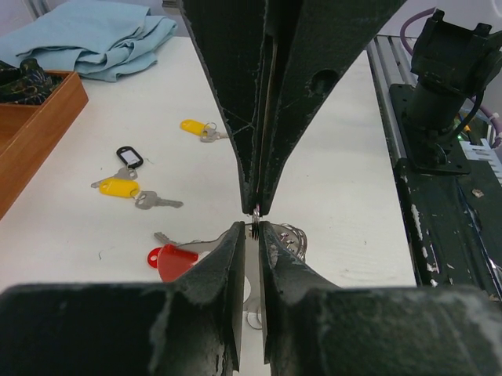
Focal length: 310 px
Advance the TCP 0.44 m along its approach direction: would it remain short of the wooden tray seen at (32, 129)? no
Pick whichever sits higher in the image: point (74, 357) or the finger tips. In the image, the finger tips appear higher than point (74, 357).
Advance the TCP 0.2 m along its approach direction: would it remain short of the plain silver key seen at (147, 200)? no
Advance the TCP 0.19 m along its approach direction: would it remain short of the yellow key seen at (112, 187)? no
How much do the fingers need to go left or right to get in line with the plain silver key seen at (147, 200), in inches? That's 4.7 in left.
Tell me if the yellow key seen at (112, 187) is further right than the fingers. no
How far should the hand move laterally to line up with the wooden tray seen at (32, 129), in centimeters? About 26.2 cm left.
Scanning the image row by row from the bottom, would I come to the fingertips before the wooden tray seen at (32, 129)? Yes.
